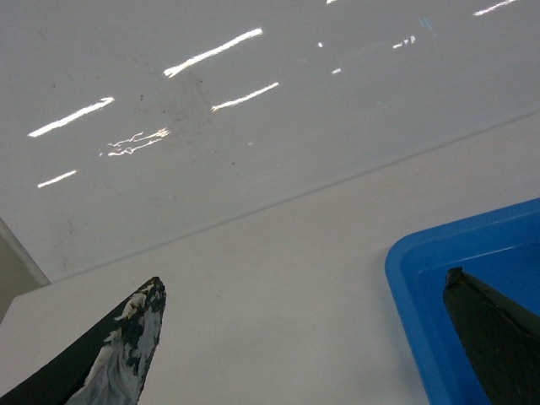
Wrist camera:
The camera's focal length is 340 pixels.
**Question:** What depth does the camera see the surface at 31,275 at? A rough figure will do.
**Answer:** 51 centimeters

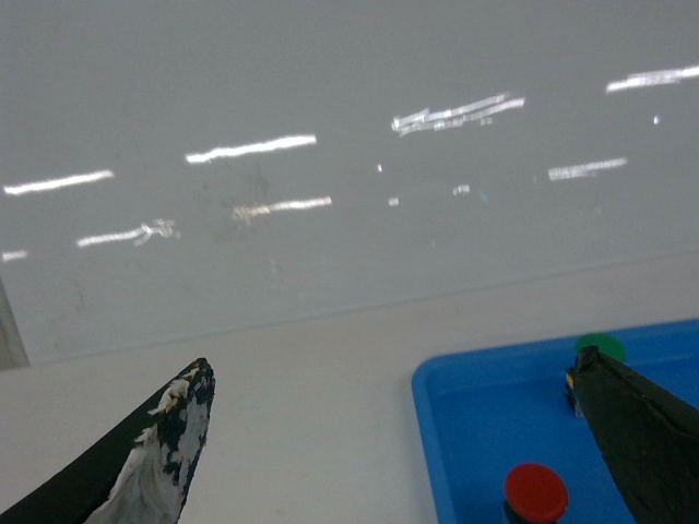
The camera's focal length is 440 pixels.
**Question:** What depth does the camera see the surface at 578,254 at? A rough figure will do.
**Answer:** 58 centimeters

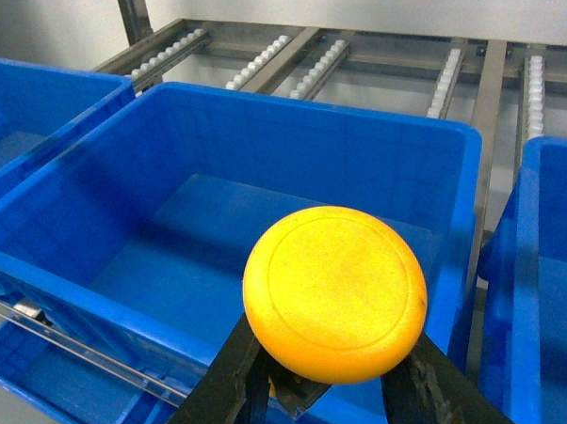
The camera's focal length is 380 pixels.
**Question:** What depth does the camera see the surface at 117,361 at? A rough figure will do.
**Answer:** 41 centimeters

